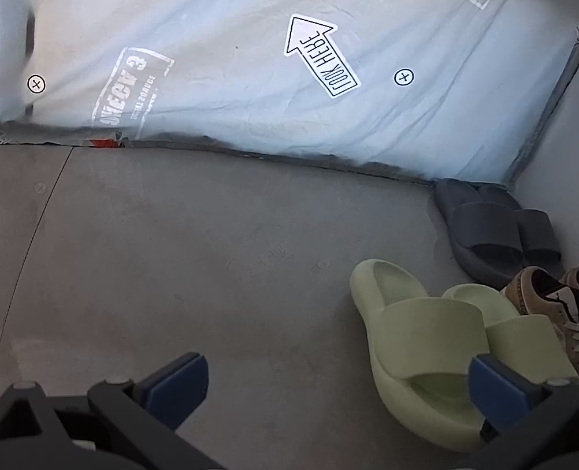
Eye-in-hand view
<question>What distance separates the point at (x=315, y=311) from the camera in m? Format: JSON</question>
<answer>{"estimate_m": 0.458}</answer>
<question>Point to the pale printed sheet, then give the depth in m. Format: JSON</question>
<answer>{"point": [275, 23], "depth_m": 0.514}</answer>
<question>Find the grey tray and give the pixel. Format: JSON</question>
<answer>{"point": null}</answer>
